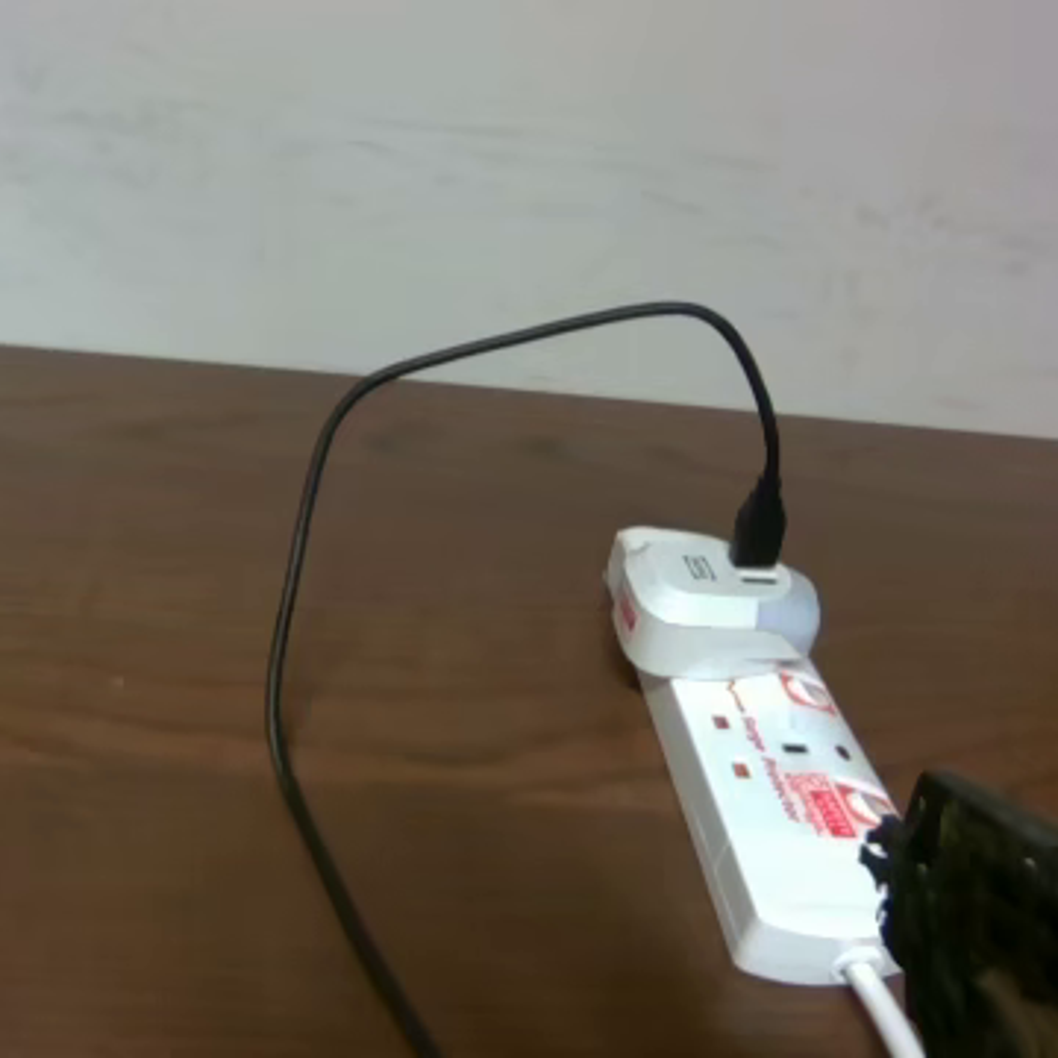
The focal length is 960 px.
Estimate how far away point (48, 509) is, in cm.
45.4
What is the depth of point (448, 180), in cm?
56.1
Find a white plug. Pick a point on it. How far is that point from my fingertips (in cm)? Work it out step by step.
Where the fingertips would meet: pixel (394, 875), depth: about 9.5 cm
White plug: pixel (715, 621), depth: about 33.8 cm
Forward = object depth - fingertip depth = 33.8 - 9.5 = 24.3 cm
Right of the fingertips: about 11.3 cm
Down from the fingertips: about -0.1 cm
Distance = sqrt(forward^2 + right^2 + down^2) = sqrt(24.3^2 + 11.3^2 + (-0.1)^2) = 26.8 cm
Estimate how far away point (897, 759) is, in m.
0.36
